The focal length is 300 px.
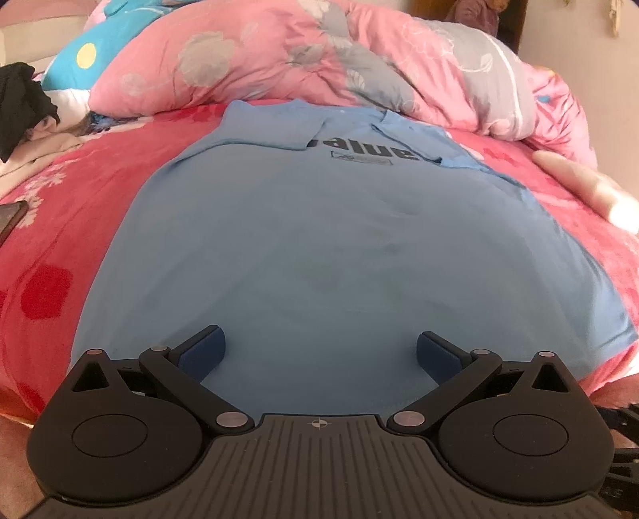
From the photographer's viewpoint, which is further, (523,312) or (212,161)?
(212,161)

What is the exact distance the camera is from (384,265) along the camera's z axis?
0.190 meters

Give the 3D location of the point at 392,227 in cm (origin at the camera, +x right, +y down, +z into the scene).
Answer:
(5.6, -2.8, 22.6)

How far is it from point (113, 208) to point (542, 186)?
659 millimetres

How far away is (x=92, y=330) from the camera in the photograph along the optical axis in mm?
125

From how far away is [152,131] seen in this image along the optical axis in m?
0.371

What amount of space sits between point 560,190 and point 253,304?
25.81 inches

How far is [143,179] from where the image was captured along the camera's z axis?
0.805 ft

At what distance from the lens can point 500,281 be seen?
19.3 cm

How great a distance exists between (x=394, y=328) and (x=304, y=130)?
13.47 inches

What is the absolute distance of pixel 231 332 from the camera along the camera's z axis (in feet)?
0.464

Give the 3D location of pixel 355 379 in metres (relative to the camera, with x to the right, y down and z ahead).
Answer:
(0.016, 0.054, 0.131)

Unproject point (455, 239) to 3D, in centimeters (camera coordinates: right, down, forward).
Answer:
(11.0, -2.0, 22.6)

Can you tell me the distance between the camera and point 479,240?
23.1 cm

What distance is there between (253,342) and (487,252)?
0.628 feet

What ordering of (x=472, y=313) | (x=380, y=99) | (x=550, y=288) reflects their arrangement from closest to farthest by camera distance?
(x=472, y=313)
(x=550, y=288)
(x=380, y=99)

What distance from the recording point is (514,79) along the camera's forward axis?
495 mm

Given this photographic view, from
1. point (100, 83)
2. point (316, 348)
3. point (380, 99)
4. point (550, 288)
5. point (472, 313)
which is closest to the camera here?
point (316, 348)

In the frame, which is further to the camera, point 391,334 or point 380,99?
point 380,99

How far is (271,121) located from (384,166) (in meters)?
0.199

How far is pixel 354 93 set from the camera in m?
0.525

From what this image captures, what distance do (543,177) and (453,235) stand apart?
50.9 centimetres

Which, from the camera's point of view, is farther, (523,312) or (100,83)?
(100,83)
